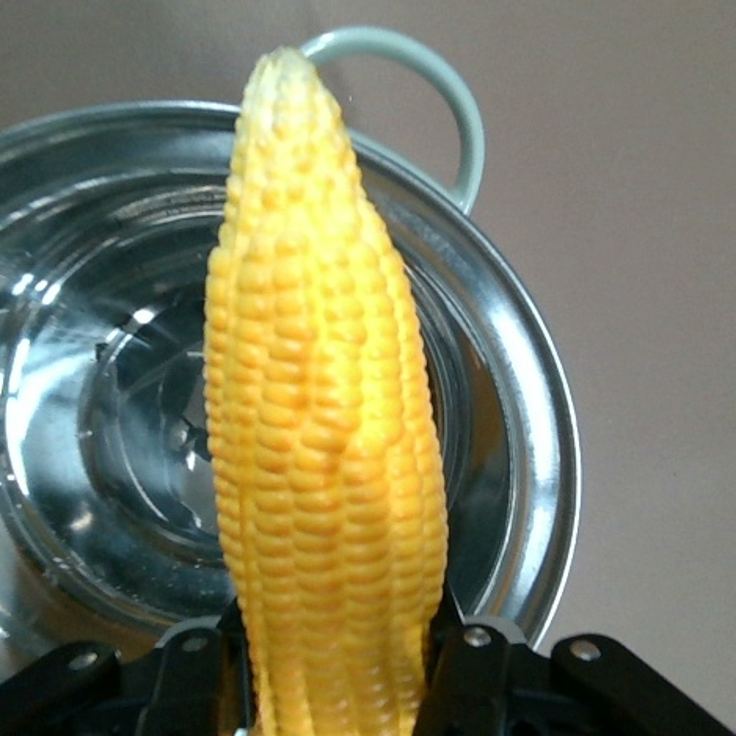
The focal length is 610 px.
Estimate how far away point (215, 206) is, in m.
0.20
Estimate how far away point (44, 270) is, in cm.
19.2
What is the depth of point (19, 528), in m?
0.19
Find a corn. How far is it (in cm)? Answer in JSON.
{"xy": [317, 377], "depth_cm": 10.7}
